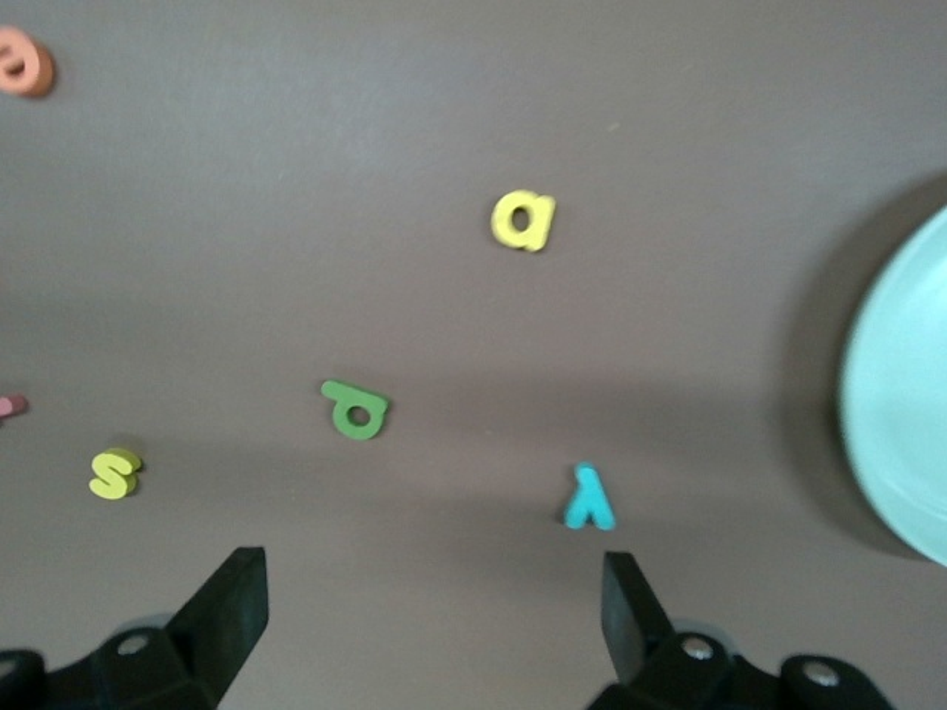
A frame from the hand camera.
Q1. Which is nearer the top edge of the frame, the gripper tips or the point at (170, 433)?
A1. The point at (170, 433) is nearer the top of the frame than the gripper tips.

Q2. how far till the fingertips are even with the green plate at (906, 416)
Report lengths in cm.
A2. I'd say 10.8 cm.

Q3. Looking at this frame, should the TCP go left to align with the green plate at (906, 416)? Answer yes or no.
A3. No.

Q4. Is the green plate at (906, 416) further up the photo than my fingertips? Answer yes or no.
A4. Yes.

